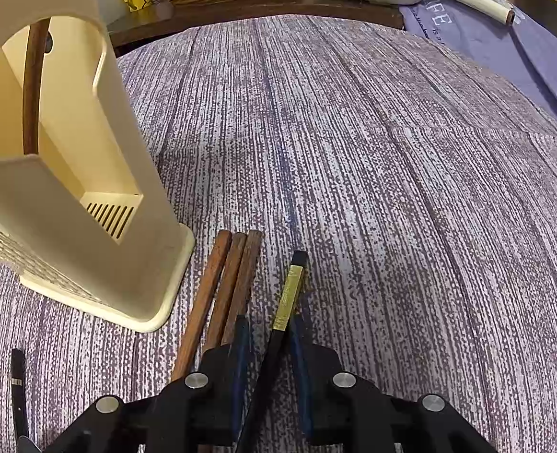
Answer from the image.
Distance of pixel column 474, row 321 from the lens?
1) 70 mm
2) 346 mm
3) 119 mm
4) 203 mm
3) 119 mm
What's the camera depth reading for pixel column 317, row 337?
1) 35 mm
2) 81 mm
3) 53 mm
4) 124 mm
4) 124 mm
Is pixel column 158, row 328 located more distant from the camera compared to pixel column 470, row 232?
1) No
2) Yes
1) No
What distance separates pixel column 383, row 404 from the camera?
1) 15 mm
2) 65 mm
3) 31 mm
2) 65 mm
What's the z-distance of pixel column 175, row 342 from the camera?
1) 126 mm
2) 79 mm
1) 126 mm
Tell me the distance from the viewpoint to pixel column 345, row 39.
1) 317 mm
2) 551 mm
1) 317 mm
